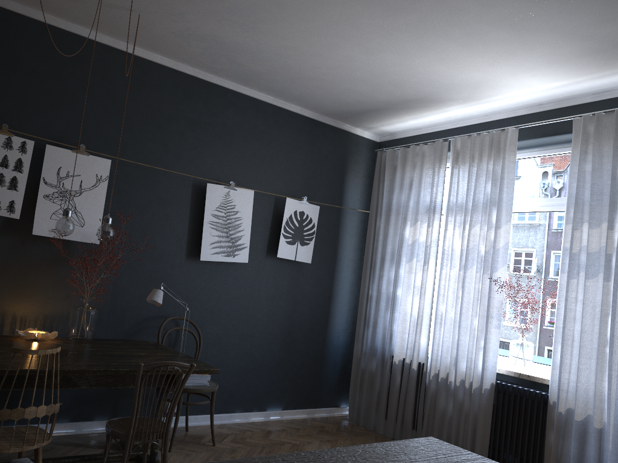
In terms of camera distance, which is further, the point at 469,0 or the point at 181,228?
the point at 181,228

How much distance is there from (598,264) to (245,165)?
295cm

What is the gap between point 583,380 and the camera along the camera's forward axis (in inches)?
142

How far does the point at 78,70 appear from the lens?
13.1ft

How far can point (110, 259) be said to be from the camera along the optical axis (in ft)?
13.6

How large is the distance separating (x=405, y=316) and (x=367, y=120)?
1963mm

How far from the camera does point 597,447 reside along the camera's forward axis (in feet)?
11.3

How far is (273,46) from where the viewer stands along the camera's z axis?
3901mm

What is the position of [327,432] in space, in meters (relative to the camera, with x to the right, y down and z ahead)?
(0.17, 1.75, 4.86)

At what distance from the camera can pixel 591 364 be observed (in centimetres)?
361

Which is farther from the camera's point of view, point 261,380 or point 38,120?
point 261,380

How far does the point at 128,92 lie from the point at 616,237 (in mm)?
3725

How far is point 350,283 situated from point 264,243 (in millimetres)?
1167

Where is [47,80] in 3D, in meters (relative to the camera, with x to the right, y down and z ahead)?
(-1.89, -1.15, 3.87)

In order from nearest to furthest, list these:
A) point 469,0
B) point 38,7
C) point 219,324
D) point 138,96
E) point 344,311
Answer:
point 469,0, point 38,7, point 138,96, point 219,324, point 344,311

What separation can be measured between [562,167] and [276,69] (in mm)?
2474

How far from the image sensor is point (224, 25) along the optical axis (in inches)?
144

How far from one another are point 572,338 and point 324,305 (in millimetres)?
2405

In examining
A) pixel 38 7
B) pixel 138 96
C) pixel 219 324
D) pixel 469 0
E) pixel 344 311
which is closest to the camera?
pixel 469 0

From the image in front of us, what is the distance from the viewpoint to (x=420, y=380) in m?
4.75

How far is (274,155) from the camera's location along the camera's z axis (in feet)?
16.6

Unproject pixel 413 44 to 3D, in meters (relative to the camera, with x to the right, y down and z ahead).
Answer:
(0.70, -1.32, 3.60)

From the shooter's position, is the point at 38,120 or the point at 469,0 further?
the point at 38,120
